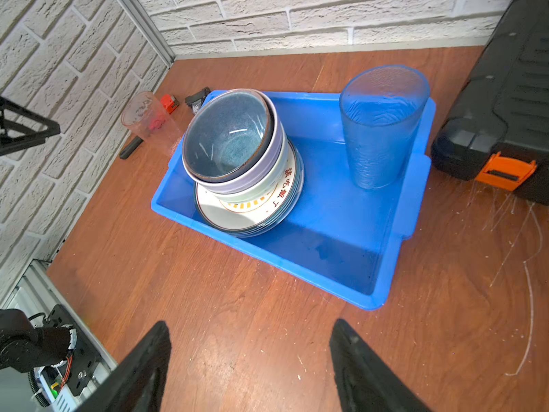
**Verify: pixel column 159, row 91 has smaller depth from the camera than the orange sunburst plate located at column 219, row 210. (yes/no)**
no

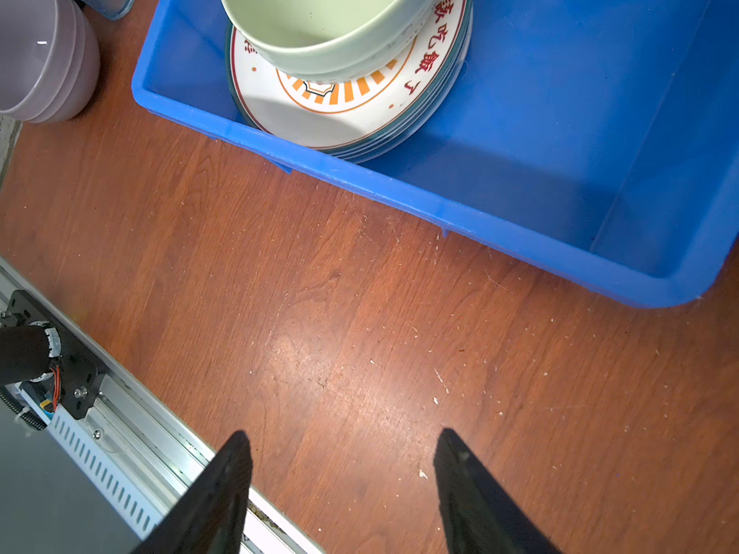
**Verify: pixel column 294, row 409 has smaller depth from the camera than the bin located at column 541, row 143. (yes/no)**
no

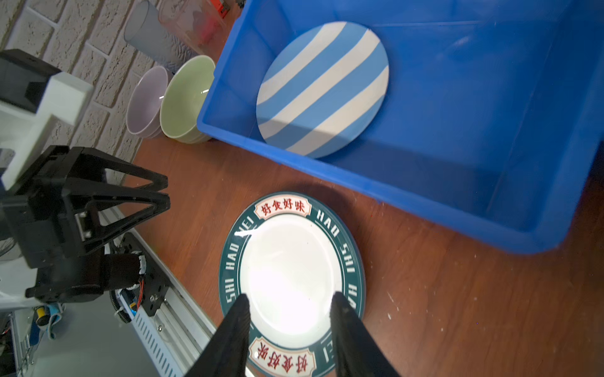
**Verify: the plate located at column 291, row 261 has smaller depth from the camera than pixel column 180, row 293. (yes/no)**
yes

